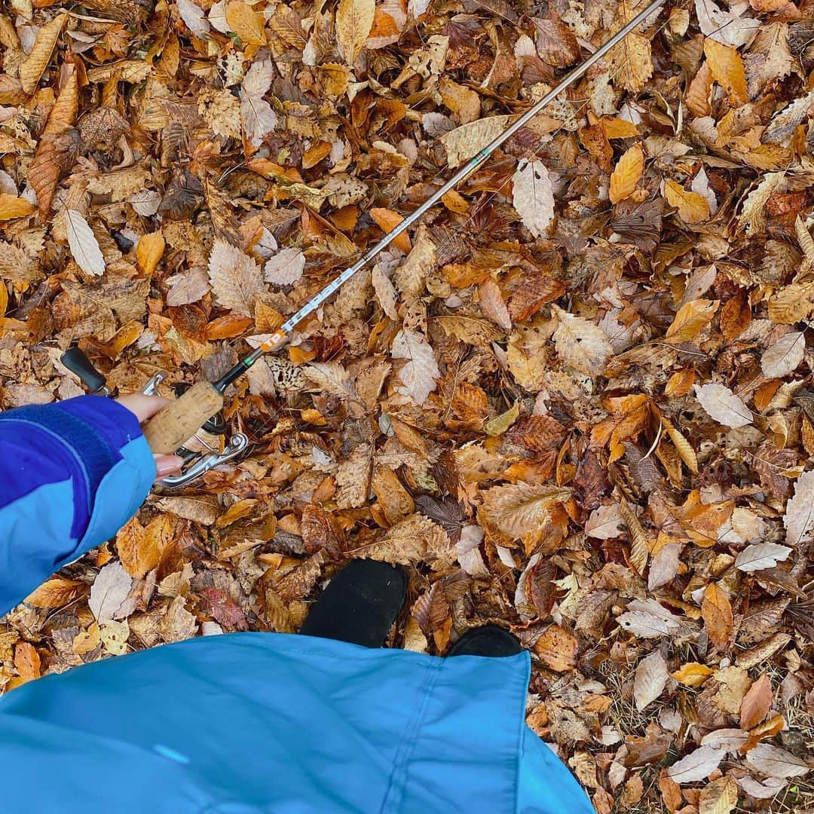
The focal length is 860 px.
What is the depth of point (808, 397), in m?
0.79
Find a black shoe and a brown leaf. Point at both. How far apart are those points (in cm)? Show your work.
Black shoe: pixel (359, 604), depth ≈ 81.7 cm
Brown leaf: pixel (41, 53), depth ≈ 81.8 cm
Difference in the image plane ≈ 60.8 cm
Depth difference = 81.8 - 81.7 = 0.1 cm
Distance = √(difference in the image plane² + depth difference²) = √(60.8² + 0.1²) = 60.8 cm
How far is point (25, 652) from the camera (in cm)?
83.6
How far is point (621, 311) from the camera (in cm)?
80.8
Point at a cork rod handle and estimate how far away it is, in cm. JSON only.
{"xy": [182, 417], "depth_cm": 66.2}
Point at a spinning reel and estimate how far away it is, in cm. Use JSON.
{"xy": [191, 448], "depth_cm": 73.9}
